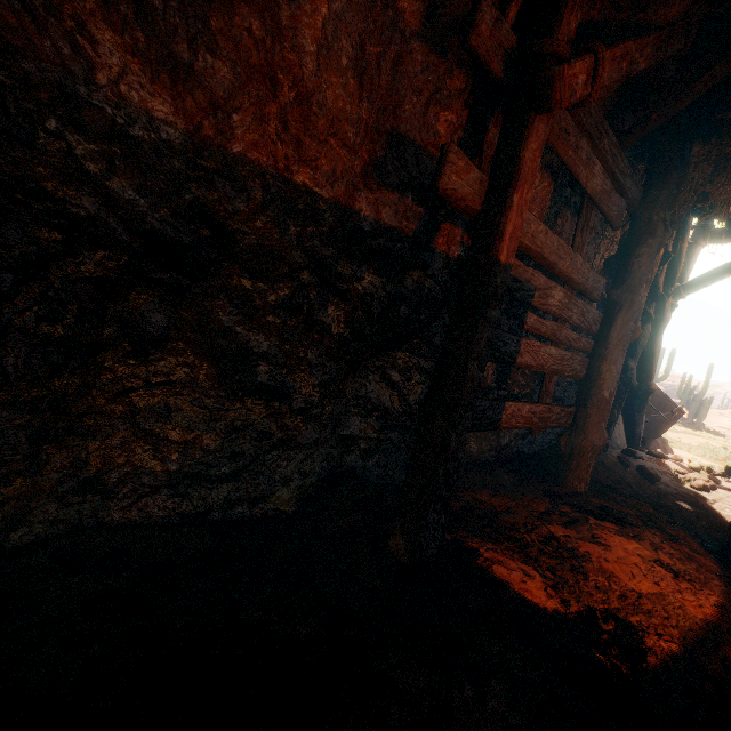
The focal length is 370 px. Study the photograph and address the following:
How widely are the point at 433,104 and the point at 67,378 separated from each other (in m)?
2.38

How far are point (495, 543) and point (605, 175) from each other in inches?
123

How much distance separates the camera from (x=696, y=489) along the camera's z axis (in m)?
5.12

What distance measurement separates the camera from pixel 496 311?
2.14 metres

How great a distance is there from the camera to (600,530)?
301 cm

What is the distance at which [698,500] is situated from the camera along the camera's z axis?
4.67 metres

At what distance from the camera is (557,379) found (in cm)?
499

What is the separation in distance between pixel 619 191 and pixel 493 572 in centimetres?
350

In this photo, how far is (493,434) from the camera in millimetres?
4477

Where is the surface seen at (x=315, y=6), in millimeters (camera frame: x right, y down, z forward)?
(-217, -1567, 1595)

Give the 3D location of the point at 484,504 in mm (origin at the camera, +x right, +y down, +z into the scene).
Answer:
(1115, 1296, 3414)

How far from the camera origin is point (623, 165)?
3.25 m

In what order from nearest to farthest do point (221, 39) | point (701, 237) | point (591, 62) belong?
point (221, 39) < point (591, 62) < point (701, 237)

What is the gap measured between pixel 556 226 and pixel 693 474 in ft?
14.8

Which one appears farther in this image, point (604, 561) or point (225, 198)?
point (604, 561)

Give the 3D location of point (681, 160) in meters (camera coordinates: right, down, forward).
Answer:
(3.06, -1.99, 3.54)

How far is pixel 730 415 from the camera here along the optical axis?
95.8 feet

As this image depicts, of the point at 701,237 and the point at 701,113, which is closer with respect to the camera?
the point at 701,113

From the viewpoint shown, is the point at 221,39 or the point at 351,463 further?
the point at 351,463

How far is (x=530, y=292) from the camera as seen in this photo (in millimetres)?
2764

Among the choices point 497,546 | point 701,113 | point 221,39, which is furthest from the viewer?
point 701,113

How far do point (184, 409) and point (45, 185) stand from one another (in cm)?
121

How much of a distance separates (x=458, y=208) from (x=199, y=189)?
1.34 meters
